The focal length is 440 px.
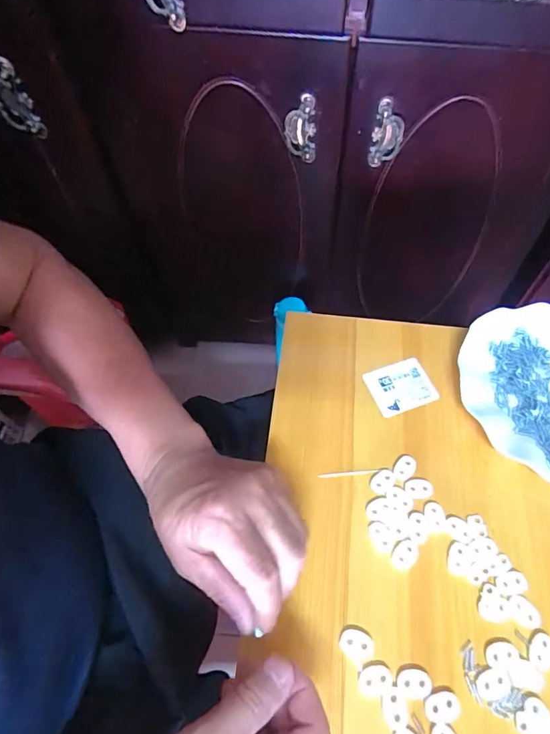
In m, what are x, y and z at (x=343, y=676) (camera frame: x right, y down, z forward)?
(0.048, 0.212, 0.292)

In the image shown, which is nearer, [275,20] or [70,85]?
[275,20]

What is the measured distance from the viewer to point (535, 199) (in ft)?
2.041

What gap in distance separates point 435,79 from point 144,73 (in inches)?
13.59

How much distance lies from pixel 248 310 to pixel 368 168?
1.225ft

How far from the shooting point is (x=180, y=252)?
0.792 meters

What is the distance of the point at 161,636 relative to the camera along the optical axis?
368 mm

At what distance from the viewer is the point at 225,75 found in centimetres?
53.6

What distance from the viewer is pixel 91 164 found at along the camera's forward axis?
2.120 ft

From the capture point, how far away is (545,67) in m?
0.484

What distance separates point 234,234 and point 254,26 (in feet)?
1.027

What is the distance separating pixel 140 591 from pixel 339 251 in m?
0.603

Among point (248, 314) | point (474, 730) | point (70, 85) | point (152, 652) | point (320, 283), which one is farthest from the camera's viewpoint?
point (248, 314)

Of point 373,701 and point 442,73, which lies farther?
point 442,73

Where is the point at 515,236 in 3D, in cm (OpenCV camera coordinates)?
(38.5, -20.6, 67.2)

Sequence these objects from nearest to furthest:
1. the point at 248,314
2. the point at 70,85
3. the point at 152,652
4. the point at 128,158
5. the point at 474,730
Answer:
the point at 474,730 < the point at 152,652 < the point at 70,85 < the point at 128,158 < the point at 248,314

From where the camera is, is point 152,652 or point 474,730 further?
point 152,652

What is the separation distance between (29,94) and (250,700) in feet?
2.156

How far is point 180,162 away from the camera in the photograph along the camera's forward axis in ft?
2.142

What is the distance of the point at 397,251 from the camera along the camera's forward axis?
2.455 ft

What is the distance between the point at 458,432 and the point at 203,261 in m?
0.571

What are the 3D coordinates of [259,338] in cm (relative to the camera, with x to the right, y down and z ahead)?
(-3.0, -6.4, 101.0)

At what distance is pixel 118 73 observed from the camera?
53.0 centimetres
